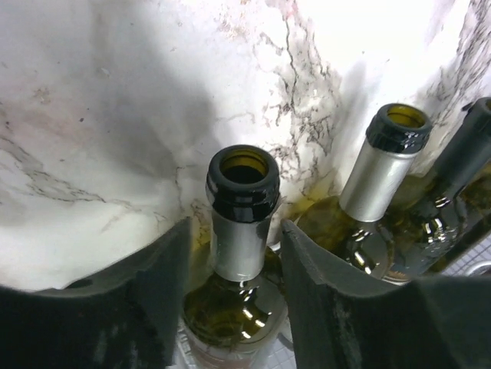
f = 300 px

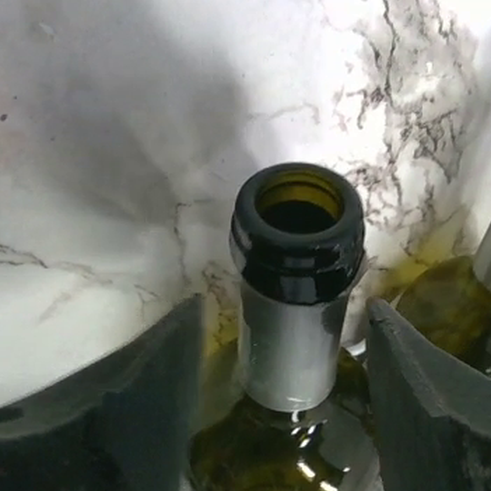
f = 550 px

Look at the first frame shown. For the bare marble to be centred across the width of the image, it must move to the right.
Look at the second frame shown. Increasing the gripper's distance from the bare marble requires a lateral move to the right.
